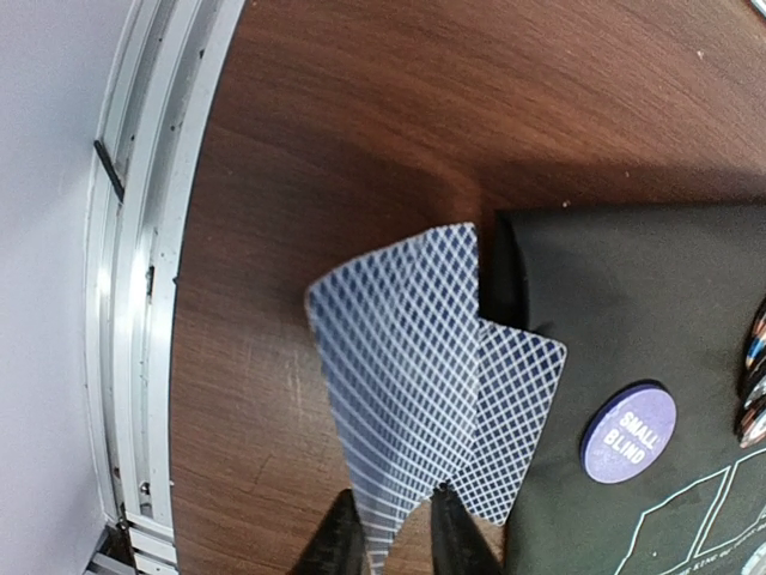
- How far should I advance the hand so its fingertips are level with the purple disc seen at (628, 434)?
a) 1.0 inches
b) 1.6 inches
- b)
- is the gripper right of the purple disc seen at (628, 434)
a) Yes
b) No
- b)
